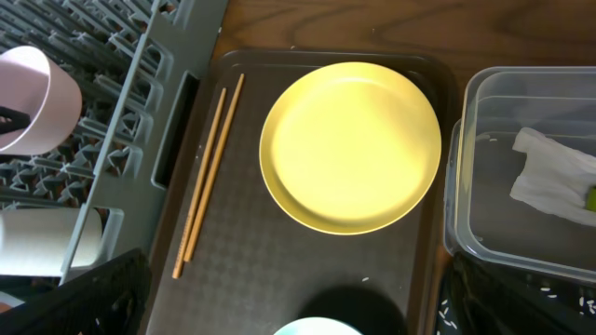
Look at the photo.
Could you estimate how far point [427, 75] is from the camera?
12.7 inches
Let me know the depth of point [211, 198].
14.2 inches
Depth reading at point [82, 73]?
18.0 inches
quick check: point [188, 175] or point [307, 264] closer to cam?
point [307, 264]
Distance between point [188, 175] and point [366, 36] please
10.8 inches
Next: point [366, 36] or point [236, 19], which is closer to the camera?
point [366, 36]
Point [211, 198] and point [236, 19]: distance?
10.0 inches
